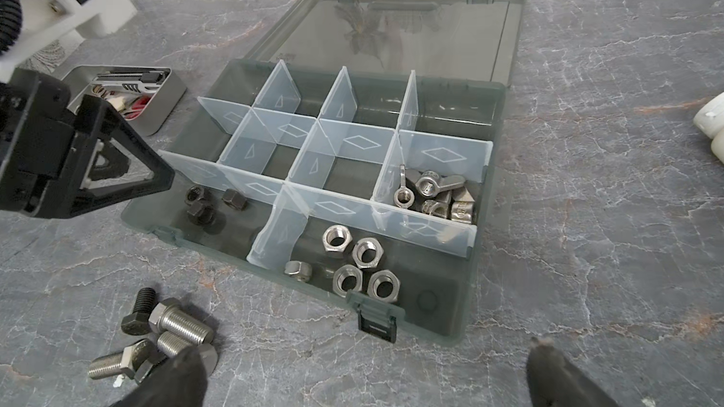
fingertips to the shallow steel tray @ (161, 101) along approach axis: 13.9 inches
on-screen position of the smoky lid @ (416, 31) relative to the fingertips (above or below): Above
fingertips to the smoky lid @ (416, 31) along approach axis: 14.9 inches
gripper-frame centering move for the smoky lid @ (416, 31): 2.6 inches to the right; 2.5 inches up
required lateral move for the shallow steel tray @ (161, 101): Left
